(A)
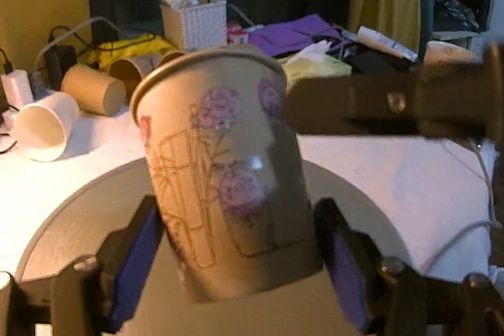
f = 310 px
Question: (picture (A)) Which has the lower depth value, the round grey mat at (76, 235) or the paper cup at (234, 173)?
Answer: The paper cup

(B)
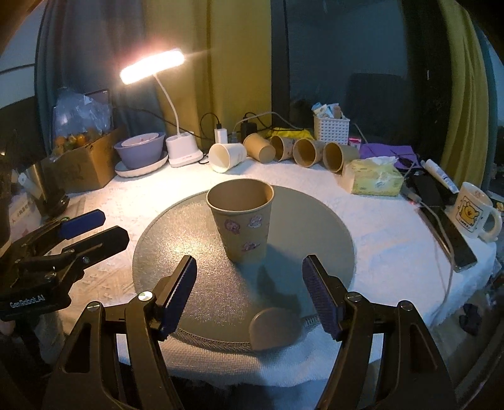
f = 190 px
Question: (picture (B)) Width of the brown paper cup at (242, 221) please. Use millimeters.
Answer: 58 mm

